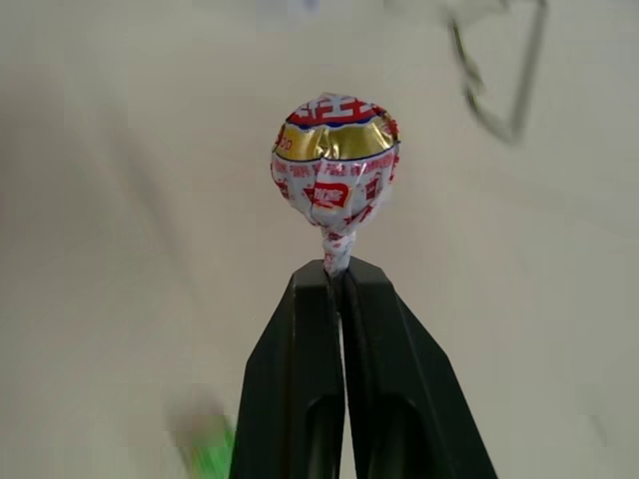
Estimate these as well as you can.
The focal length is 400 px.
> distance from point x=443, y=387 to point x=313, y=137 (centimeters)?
Approx. 5.2 centimeters.
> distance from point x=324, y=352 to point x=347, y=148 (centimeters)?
Approx. 4.0 centimeters.
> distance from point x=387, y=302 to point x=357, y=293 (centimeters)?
Approx. 0.6 centimeters.
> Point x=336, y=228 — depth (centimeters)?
Approx. 8.4 centimeters.
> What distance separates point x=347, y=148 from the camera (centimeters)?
Approx. 7.9 centimeters.
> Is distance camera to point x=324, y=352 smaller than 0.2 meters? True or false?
True.
